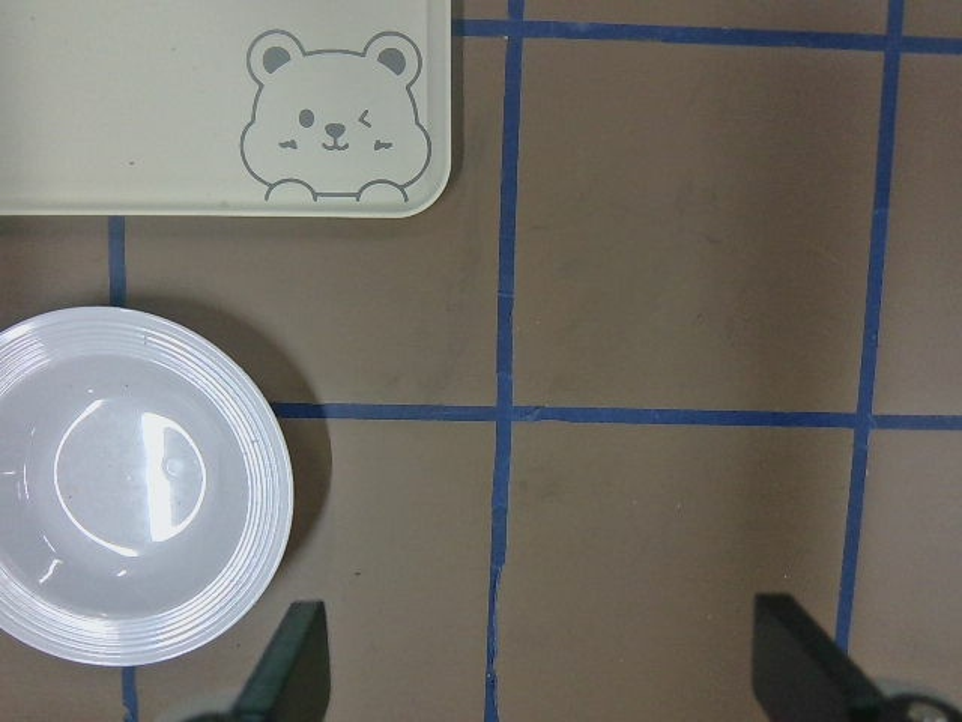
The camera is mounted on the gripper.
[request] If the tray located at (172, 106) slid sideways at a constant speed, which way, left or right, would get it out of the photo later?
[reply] right
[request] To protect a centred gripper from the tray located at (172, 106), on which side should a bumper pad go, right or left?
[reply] left
